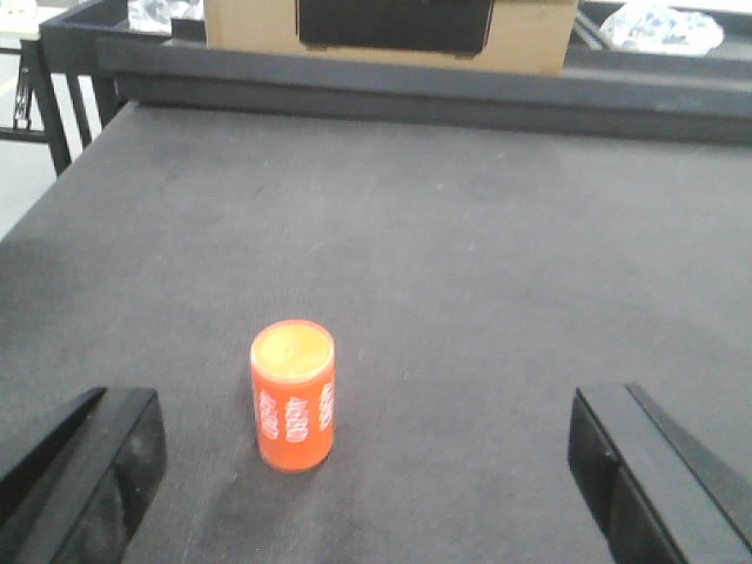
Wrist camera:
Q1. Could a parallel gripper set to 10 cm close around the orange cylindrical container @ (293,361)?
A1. yep

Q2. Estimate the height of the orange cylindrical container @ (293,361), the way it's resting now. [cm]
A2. approximately 8.0 cm

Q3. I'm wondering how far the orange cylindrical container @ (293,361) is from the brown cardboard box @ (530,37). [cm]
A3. approximately 62.0 cm

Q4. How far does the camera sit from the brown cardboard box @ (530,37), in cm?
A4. approximately 75.9 cm

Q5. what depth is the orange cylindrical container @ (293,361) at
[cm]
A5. approximately 31.1 cm

